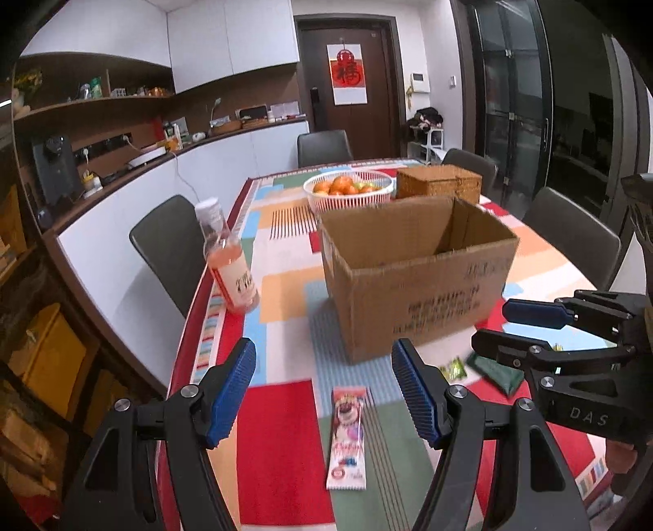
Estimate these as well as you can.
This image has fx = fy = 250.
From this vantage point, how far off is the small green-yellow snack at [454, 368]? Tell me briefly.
I'd estimate 27.8cm.
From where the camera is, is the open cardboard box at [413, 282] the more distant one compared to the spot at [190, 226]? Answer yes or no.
no
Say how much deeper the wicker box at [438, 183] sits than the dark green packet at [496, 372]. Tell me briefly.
The wicker box at [438, 183] is farther by 33.8cm.
